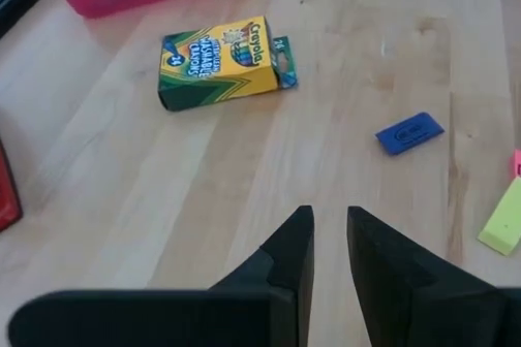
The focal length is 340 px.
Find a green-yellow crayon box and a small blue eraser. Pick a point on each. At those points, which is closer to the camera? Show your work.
Green-yellow crayon box: pixel (225, 62), depth ≈ 28.3 cm
Small blue eraser: pixel (404, 135), depth ≈ 25.1 cm
Depths: 25.1 < 28.3
Closer: small blue eraser
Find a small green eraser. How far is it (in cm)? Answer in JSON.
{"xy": [500, 234], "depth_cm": 20.4}
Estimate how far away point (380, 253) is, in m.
0.07
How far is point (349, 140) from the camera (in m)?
0.26
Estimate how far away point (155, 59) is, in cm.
33.3
